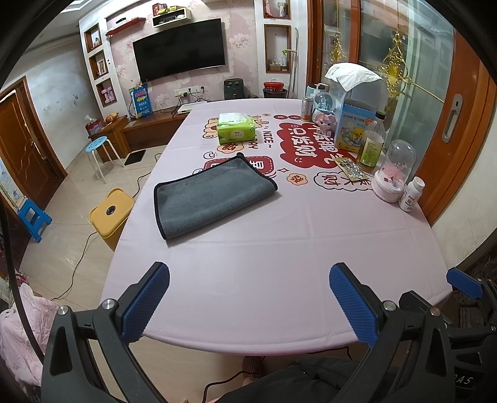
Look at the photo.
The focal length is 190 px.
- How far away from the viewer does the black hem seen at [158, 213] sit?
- The black hem seen at [158, 213] sits about 0.442m away.
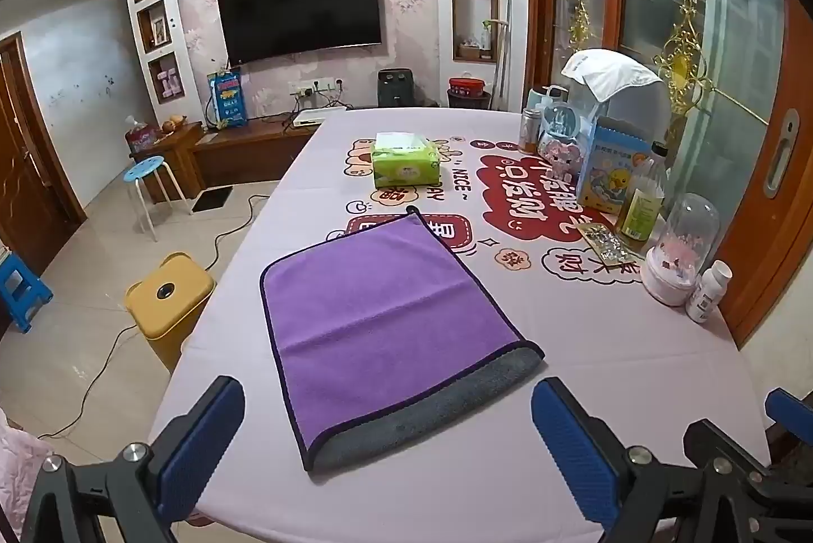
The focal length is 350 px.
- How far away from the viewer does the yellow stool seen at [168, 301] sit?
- The yellow stool seen at [168, 301] sits about 0.921m away.
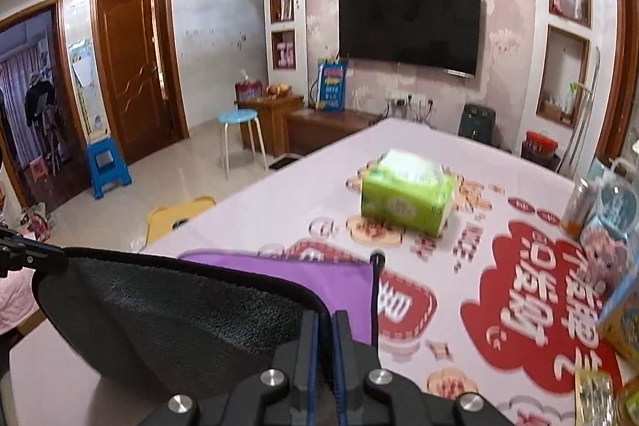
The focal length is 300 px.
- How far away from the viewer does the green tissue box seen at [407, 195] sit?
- The green tissue box seen at [407, 195] sits about 0.421m away.
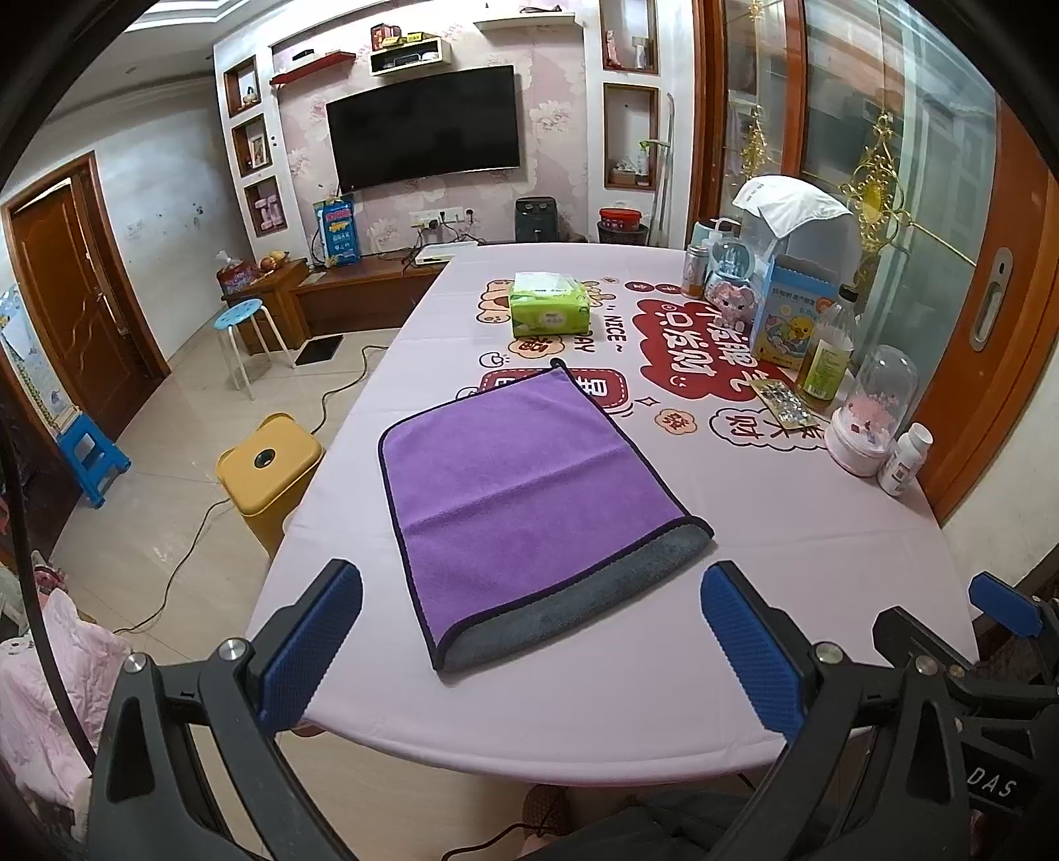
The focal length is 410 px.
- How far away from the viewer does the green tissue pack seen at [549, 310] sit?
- The green tissue pack seen at [549, 310] sits about 0.651m away.
